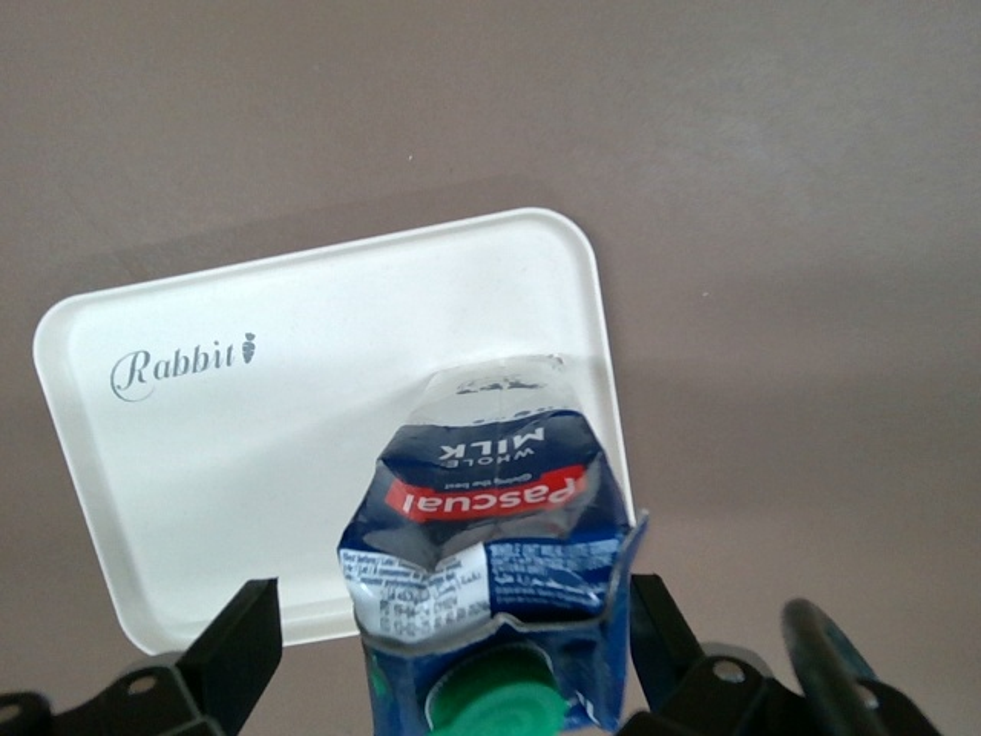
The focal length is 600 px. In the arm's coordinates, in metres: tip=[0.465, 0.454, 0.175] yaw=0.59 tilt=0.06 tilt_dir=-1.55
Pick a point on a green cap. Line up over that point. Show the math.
Green cap: pixel (501, 693)
Going straight down, the gripper lands at: (455, 586)
Error right in the picture: about 0.013 m
Error up in the picture: about -0.004 m
Picture right, in the arm's axes = (cos(yaw), sin(yaw)) = (cos(0.59), sin(0.59)) = (0.831, 0.556)
Picture up, in the arm's axes = (-sin(yaw), cos(yaw)) = (-0.556, 0.831)
Move = error right * picture right + error up * picture up = 0.013 * (0.831, 0.556) + (-0.004) * (-0.556, 0.831) = (0.013, 0.004) m
Goal = tip + move = (0.465, 0.454) + (0.013, 0.004) = (0.478, 0.458) m
Distance to move = sqrt(0.013^2 + 0.004^2) = 0.014 m
Lined up already (within 0.02 m)? 0.014 < 0.02, so yes
